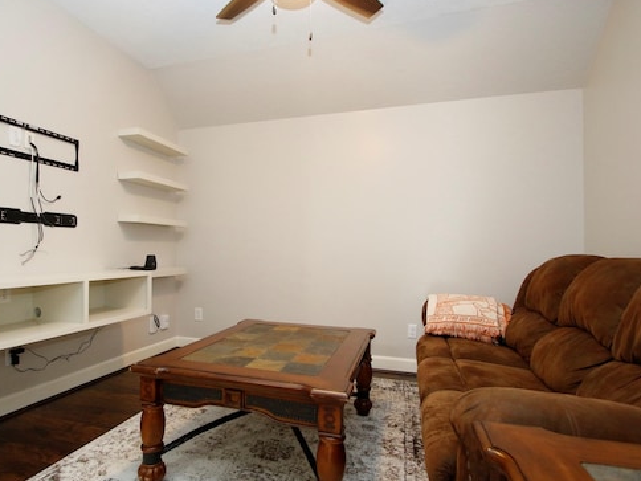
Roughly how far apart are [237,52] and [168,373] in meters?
2.58

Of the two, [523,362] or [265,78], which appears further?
[265,78]

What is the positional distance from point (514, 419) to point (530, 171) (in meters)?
2.65

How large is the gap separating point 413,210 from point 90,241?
2601mm

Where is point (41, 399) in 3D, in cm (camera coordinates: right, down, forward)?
(-182, 103, 216)

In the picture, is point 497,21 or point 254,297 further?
point 254,297

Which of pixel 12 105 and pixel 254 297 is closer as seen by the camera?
pixel 12 105

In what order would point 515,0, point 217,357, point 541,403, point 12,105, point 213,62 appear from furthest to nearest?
1. point 213,62
2. point 515,0
3. point 12,105
4. point 217,357
5. point 541,403

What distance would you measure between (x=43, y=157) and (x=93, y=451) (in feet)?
5.92

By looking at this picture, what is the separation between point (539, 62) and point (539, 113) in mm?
373

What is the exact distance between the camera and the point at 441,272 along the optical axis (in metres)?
3.15

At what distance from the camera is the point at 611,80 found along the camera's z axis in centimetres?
253

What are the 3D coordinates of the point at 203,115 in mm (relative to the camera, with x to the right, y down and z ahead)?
(-1171, -1230, 3503)

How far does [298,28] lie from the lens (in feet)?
8.78

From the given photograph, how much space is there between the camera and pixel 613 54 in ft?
8.16

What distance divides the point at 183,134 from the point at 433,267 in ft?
9.01

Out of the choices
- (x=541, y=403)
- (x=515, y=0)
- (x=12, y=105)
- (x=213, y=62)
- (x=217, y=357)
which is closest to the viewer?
(x=541, y=403)

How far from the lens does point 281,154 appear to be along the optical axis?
3472 millimetres

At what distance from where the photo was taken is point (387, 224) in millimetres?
3246

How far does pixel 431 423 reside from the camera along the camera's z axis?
1.28m

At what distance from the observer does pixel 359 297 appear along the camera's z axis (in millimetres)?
3273

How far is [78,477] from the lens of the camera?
1.44 meters

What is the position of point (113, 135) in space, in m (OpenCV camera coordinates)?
(-1.68, -0.85, 2.78)
